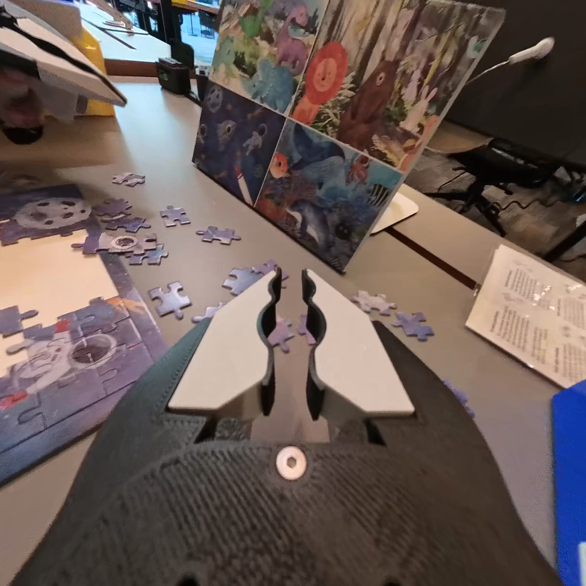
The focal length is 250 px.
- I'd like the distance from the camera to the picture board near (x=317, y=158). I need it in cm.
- 26.6 cm
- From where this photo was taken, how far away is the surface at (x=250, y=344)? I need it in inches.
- 3.3 in
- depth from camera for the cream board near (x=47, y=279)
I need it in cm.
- 21.1 cm
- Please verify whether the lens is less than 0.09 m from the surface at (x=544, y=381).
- no
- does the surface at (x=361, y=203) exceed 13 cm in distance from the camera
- yes
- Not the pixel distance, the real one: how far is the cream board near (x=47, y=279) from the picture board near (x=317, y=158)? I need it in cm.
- 27.7 cm
